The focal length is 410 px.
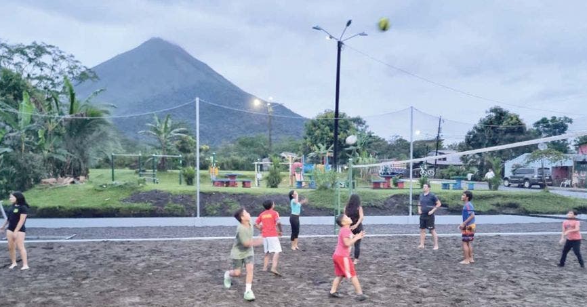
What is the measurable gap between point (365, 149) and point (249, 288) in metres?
13.7

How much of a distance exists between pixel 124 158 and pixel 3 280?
13834mm

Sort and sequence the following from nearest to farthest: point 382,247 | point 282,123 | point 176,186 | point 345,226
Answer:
point 345,226 < point 382,247 < point 176,186 < point 282,123

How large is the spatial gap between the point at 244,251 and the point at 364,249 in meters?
4.63

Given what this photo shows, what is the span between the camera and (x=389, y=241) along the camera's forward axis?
1175 cm

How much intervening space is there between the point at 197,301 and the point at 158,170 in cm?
1587

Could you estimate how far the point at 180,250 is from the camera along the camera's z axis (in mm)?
10545

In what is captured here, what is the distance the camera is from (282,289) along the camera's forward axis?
7097 millimetres

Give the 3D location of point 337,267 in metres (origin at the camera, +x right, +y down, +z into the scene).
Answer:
(0.70, 1.78, 6.44)

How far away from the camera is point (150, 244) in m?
11.4

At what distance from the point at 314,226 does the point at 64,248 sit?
8016 mm

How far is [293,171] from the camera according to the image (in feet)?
64.0

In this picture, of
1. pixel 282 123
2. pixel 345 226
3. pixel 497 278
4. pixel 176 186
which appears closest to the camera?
pixel 345 226

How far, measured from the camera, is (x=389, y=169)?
757 inches

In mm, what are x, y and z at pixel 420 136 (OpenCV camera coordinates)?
(4979, -662, 16064)

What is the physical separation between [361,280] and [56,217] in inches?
497

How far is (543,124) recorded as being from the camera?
58.7 feet

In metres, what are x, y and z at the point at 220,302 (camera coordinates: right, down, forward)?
(-1.12, 2.31, 6.39)

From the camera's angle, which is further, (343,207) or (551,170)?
(551,170)

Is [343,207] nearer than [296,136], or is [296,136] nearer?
[343,207]

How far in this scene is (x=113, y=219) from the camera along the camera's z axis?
15223 mm

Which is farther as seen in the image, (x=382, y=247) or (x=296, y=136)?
(x=296, y=136)

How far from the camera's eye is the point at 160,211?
15654 millimetres
